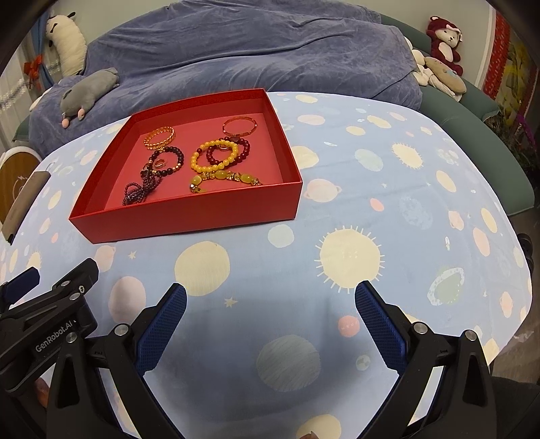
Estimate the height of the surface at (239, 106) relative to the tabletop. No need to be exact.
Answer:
about 0.02 m
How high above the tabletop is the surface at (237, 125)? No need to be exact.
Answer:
about 0.00 m
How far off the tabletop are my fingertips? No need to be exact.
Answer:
about 0.04 m
